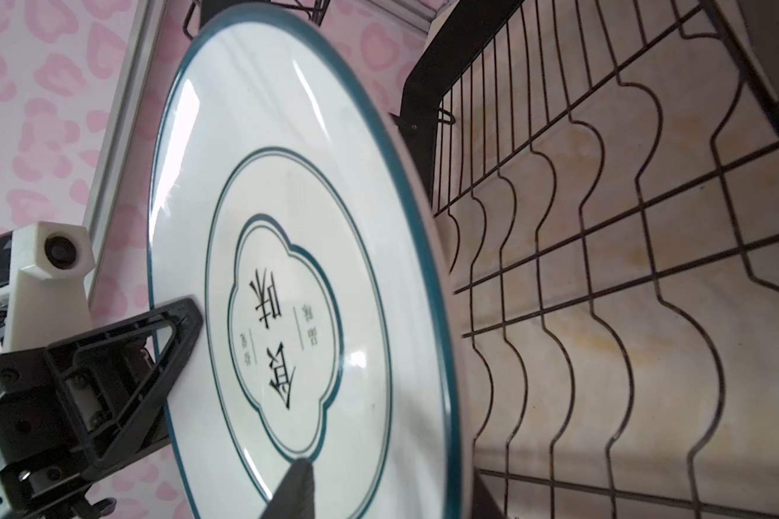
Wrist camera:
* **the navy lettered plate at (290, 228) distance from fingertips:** 7.2cm
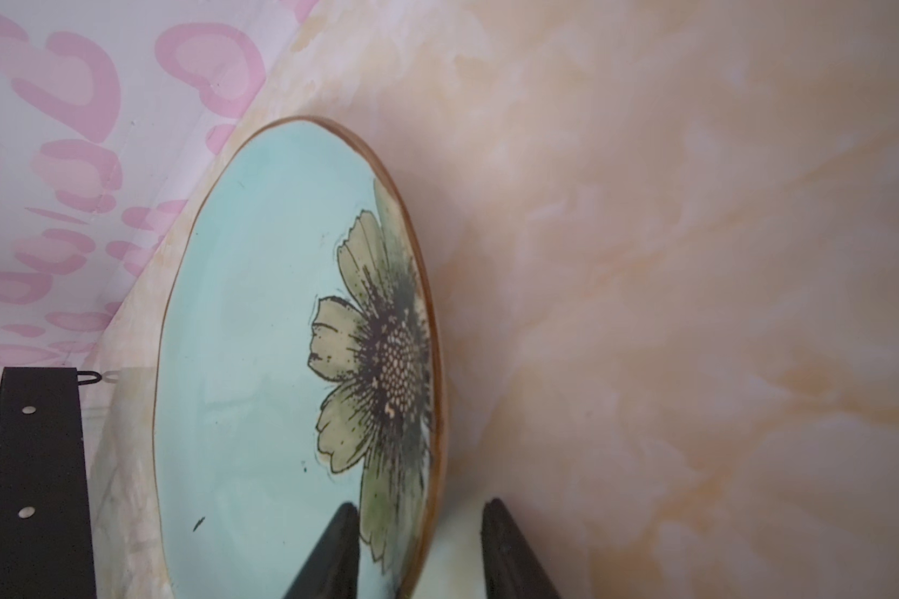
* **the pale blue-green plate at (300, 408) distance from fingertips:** 7.0cm
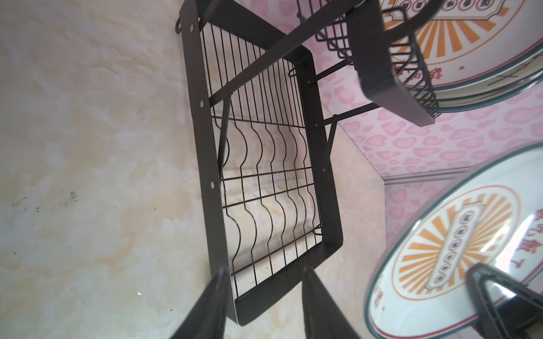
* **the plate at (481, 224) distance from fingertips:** 19.2cm
